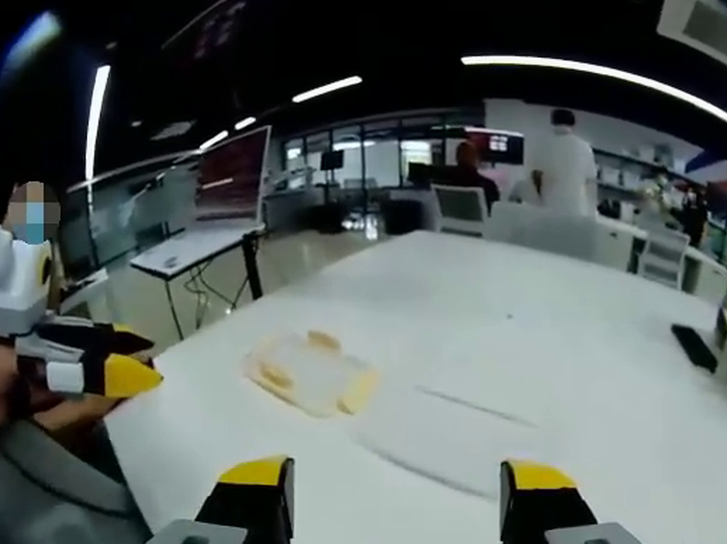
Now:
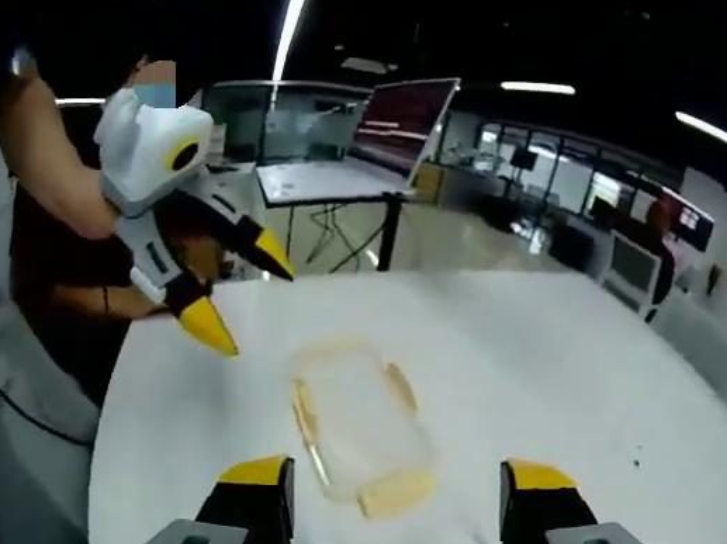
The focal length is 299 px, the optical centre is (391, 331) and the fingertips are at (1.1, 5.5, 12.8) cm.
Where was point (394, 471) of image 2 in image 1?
[349, 382]
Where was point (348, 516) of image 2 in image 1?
[335, 420]
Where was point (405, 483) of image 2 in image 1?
[359, 382]
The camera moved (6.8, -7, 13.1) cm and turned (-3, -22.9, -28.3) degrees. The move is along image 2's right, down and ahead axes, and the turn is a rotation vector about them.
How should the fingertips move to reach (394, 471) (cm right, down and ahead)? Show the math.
Same point in image 1: (349, 382)
Lens distortion: too large to triangulate
Depth ≈ 23.6 cm
Right of the camera ≈ 0.2 cm
Down from the camera ≈ 12.0 cm
Offset = (right, down, depth) - fingertips = (0.2, 12.0, 23.6) - (1.1, 5.5, 12.8) = (-0.9, 6.5, 10.8) cm
Between the fingers? no
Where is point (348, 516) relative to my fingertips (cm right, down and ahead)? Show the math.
Same point in image 1: (335, 420)
Lens distortion: too large to triangulate
Depth ≈ 19.6 cm
Right of the camera ≈ -3.4 cm
Down from the camera ≈ 14.2 cm
Offset = (right, down, depth) - fingertips = (-3.4, 14.2, 19.6) - (1.1, 5.5, 12.8) = (-4.5, 8.7, 6.8) cm
Between the fingers? no
